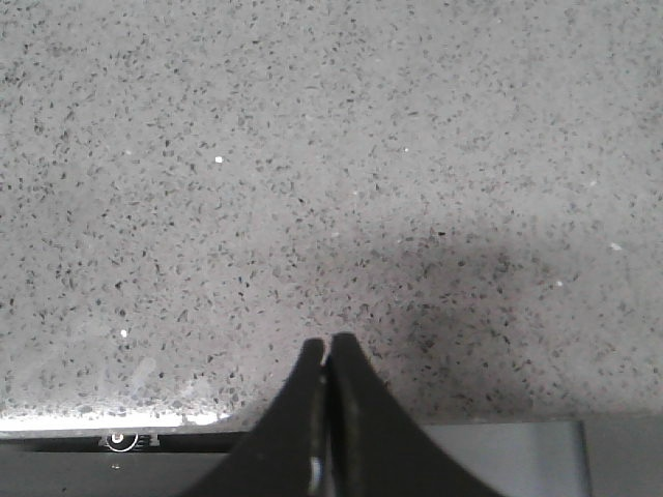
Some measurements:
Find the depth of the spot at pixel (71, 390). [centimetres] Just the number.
19.3

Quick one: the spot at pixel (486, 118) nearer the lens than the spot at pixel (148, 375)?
No

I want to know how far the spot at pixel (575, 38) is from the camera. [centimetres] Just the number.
24.0

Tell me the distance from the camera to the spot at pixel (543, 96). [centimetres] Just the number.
23.2

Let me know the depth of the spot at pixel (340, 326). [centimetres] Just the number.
20.4

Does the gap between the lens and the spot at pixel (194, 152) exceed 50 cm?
No

